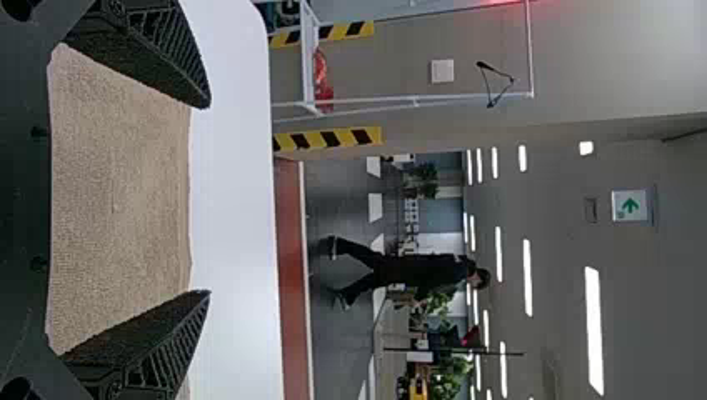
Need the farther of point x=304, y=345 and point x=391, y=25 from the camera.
Point x=304, y=345 is further away.
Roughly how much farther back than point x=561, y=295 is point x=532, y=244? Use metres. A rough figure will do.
It's 1.1 metres deeper.
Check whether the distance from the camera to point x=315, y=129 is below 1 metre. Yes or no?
no
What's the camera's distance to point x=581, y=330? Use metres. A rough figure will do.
4.1 metres.
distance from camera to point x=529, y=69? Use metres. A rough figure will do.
The depth is 1.8 metres.
